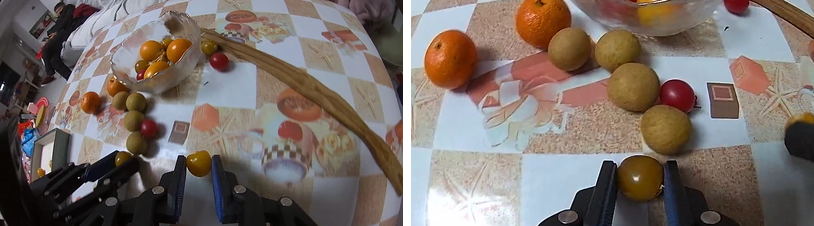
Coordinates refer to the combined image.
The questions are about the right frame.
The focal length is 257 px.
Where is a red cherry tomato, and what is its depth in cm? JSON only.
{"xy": [678, 96], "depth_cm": 13.5}
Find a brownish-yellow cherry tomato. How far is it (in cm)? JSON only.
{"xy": [640, 178], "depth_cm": 10.9}
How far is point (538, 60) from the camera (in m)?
0.155
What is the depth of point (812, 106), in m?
0.161
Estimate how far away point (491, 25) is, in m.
0.165
